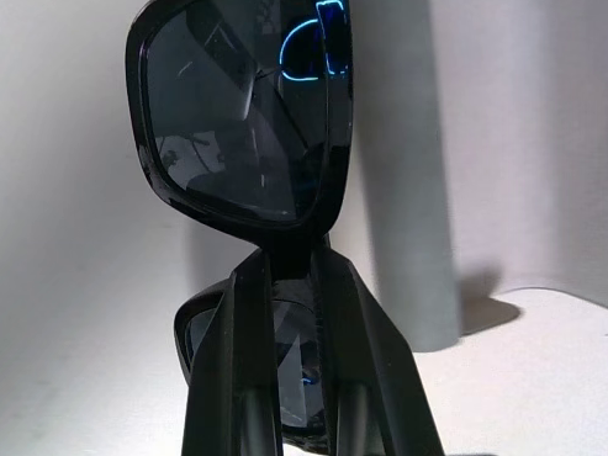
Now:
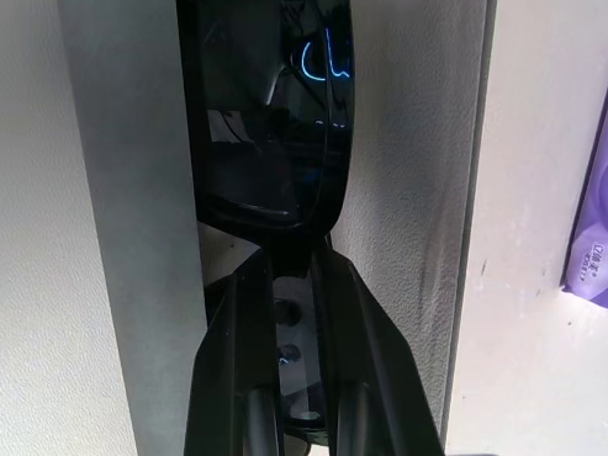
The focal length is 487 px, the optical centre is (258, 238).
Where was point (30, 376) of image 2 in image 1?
hidden
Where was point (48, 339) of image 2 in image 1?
hidden
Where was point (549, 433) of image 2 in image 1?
out of view
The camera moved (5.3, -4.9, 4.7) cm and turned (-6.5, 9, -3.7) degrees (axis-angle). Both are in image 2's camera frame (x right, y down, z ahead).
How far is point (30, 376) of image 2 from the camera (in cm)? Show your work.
Same point in image 1: hidden, so can't triangulate
Depth ≈ 13.6 cm
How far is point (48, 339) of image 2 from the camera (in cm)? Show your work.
Same point in image 1: hidden, so can't triangulate
Depth ≈ 13.5 cm
